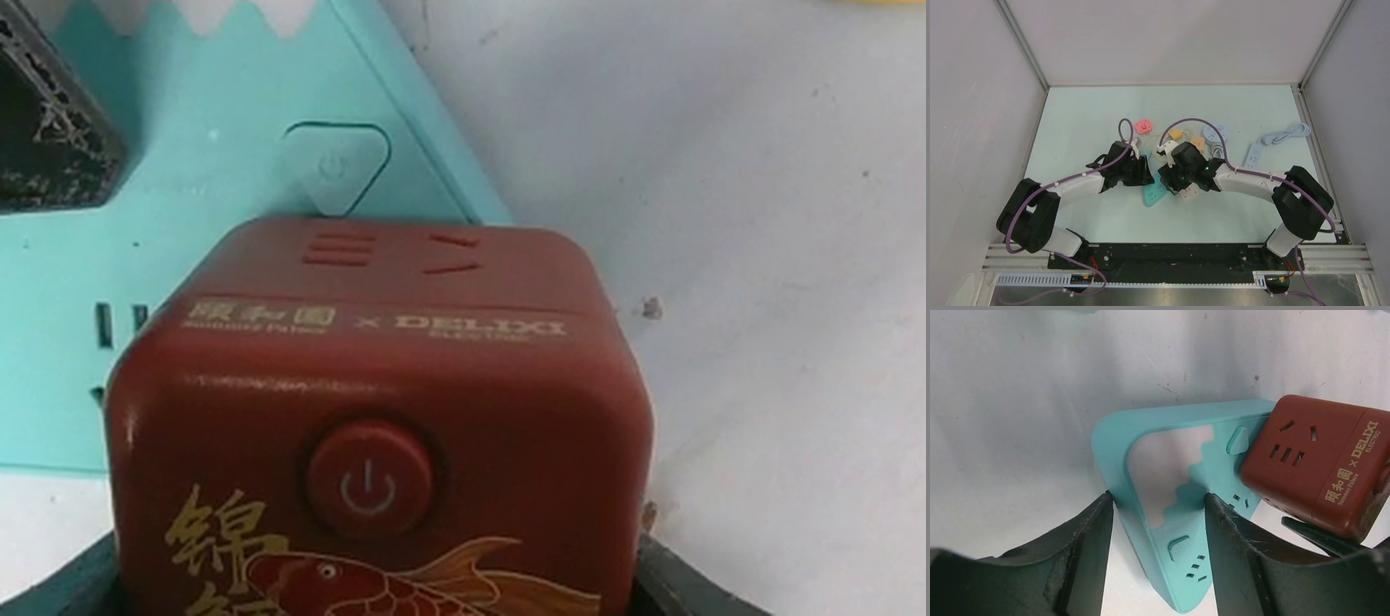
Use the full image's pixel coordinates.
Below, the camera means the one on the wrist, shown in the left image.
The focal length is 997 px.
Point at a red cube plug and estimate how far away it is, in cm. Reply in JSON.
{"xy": [376, 434], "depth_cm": 9.8}
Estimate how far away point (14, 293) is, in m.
0.15
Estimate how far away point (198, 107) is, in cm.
14.3
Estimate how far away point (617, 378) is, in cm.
9.9
